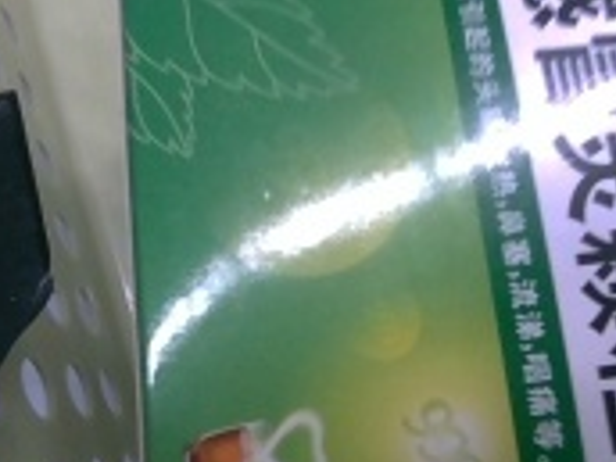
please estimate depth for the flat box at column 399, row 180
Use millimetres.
89mm

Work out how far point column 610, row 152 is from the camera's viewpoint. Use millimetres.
88mm

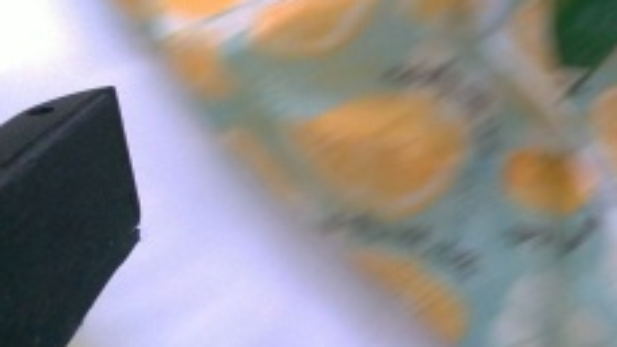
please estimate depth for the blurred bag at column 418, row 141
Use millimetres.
150mm

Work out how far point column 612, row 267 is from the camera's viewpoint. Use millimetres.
163mm

